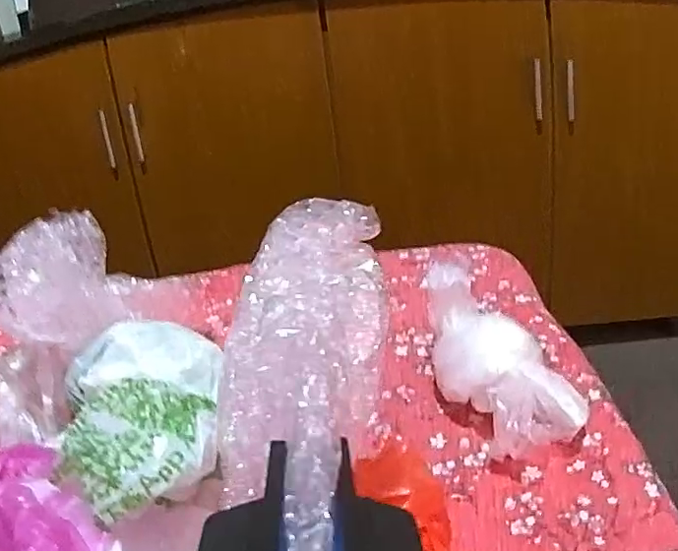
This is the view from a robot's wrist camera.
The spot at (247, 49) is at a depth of 954 mm.
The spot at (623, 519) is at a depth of 241 mm.
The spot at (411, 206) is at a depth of 1071 mm.
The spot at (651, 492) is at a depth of 252 mm.
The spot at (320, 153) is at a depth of 1031 mm.
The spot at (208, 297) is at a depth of 482 mm.
